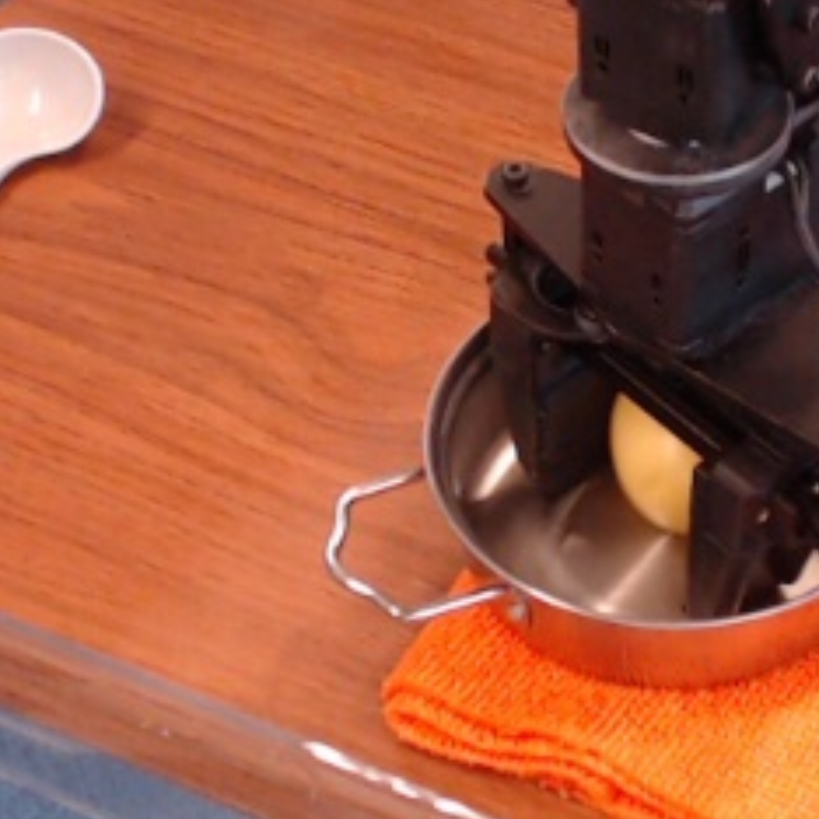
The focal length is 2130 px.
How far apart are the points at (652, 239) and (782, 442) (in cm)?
4.5
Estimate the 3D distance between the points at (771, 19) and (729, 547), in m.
0.11
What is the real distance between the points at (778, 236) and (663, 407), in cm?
4.5
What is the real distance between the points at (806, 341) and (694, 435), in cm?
3.1
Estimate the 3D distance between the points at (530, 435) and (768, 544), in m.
0.07
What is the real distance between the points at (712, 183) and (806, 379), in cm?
4.6
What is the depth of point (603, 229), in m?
0.38
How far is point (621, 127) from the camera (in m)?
0.36
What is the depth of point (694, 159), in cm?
35.6
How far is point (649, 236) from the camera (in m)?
0.37
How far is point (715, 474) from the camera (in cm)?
39.0
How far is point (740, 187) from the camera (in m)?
0.37
